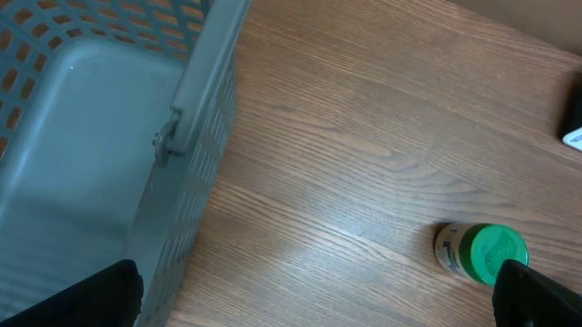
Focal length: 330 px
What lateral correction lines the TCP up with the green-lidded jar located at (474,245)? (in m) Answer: Right: 0.157 m
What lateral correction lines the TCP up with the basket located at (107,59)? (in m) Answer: Left: 0.254 m
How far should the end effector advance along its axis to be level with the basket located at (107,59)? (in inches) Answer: Roughly 14.5 in
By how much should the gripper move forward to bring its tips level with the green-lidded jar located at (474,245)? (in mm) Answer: Roughly 159 mm
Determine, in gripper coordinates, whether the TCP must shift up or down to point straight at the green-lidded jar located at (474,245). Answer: Down
